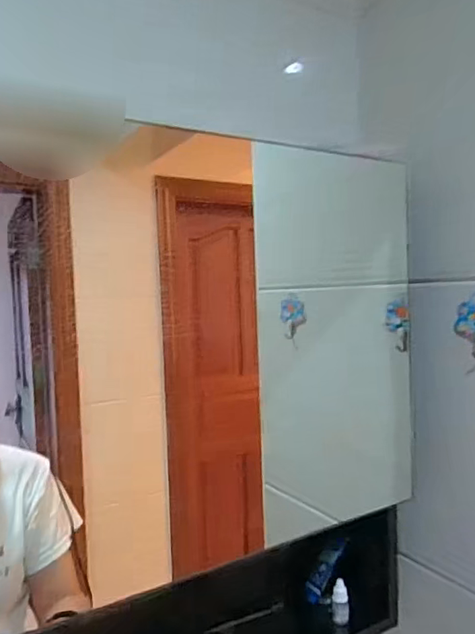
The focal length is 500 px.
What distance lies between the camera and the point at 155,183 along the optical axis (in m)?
2.021

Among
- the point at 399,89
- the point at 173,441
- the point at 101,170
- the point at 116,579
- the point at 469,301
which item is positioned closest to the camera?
the point at 469,301

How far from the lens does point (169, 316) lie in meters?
2.033

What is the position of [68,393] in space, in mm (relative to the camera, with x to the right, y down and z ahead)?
(-618, 280, 1849)

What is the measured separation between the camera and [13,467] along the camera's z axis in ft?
2.888

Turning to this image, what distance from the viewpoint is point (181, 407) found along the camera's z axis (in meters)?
2.351

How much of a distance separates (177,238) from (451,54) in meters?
1.538

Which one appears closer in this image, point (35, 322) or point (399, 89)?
point (399, 89)

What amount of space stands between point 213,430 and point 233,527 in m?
0.454

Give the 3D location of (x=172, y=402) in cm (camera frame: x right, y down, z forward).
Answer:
(-30.4, 40.1, 235.7)

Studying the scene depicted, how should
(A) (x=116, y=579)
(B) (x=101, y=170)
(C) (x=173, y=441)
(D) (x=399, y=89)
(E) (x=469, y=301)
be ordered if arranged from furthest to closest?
(C) (x=173, y=441) > (B) (x=101, y=170) > (A) (x=116, y=579) > (D) (x=399, y=89) > (E) (x=469, y=301)

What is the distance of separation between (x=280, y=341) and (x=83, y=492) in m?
1.241

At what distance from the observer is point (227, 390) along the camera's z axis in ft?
7.785

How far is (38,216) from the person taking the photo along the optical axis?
1.870 metres

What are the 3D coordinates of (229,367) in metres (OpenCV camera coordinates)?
(-0.036, 0.238, 2.362)

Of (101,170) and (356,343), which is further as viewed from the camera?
(101,170)

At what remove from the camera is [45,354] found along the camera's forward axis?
188.7 cm

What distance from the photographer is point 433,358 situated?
0.660 meters

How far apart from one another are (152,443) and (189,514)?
0.513 metres

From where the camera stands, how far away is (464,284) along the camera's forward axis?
63.3 centimetres

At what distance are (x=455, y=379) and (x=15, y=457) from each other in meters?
0.739

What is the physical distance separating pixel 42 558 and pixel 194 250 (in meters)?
1.529

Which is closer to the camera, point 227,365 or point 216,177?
point 216,177
